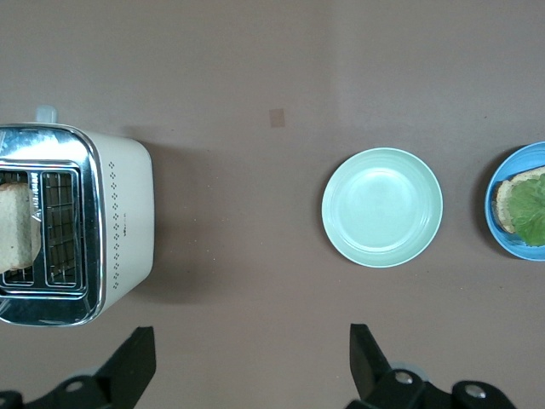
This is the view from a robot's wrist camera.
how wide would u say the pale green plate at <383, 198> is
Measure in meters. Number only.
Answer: 0.199
